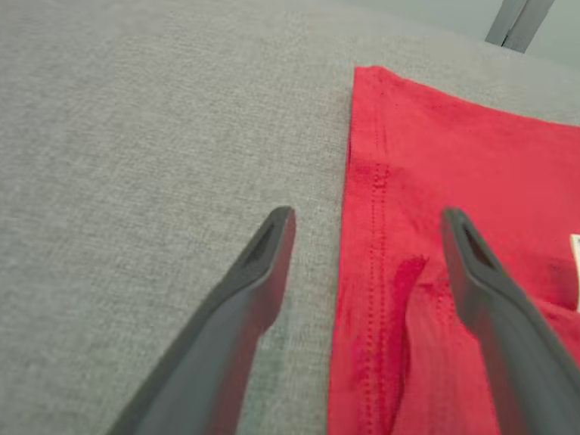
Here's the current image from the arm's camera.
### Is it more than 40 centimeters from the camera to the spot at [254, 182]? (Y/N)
N.

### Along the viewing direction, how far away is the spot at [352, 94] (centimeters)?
19.2 centimeters.

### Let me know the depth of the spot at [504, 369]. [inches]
2.5 inches.

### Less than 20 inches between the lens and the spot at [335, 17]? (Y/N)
Y.

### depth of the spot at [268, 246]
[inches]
3.6 inches.

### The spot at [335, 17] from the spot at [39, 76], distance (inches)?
7.7 inches.

